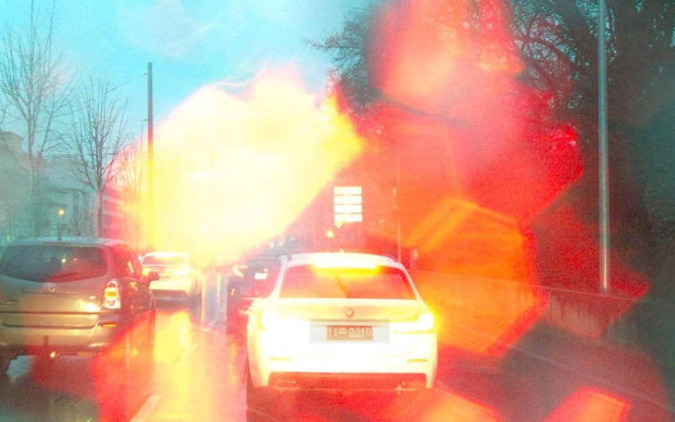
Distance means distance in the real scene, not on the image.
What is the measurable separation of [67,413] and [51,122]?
14633 mm

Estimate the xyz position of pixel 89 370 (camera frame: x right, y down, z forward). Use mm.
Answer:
(-2746, 1684, 11385)

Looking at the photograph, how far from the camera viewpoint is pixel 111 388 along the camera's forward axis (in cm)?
1134

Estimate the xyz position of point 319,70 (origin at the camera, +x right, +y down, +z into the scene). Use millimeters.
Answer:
(-1169, -8585, 67197)

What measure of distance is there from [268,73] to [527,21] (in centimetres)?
4643

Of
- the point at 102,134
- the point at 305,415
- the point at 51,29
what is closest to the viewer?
the point at 305,415

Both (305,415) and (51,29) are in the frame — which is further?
(51,29)

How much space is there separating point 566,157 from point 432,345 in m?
13.8

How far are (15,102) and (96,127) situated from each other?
11.1 meters

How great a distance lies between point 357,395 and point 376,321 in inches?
25.4

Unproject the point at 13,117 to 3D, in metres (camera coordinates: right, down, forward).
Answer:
(-7.92, -2.18, 25.12)

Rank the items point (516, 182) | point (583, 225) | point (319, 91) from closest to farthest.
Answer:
point (583, 225)
point (516, 182)
point (319, 91)

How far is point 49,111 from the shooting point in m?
24.8

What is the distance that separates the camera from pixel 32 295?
11.4m

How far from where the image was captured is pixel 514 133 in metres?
29.9

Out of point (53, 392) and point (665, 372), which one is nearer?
point (53, 392)

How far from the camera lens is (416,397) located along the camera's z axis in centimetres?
913

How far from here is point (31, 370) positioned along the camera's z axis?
11.3 metres

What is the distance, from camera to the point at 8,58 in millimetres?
24973

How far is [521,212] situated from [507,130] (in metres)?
6.65

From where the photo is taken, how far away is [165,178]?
55.6 metres

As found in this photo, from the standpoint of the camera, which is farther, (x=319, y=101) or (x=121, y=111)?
(x=319, y=101)

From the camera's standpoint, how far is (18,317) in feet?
37.0
